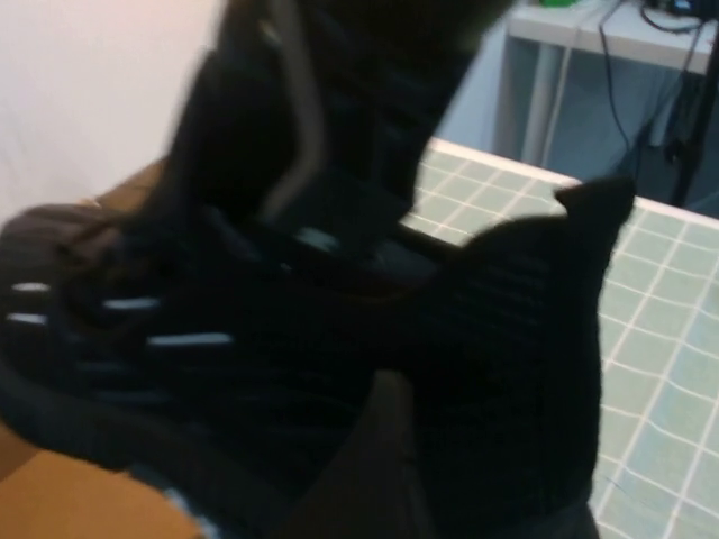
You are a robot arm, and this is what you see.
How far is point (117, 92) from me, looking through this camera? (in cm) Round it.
around 61 centimetres

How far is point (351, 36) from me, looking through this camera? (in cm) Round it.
around 14 centimetres

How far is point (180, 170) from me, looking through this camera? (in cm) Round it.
around 18 centimetres

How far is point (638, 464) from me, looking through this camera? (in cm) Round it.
around 44 centimetres

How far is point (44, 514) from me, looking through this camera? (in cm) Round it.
around 43 centimetres

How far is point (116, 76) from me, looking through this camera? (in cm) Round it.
around 60 centimetres

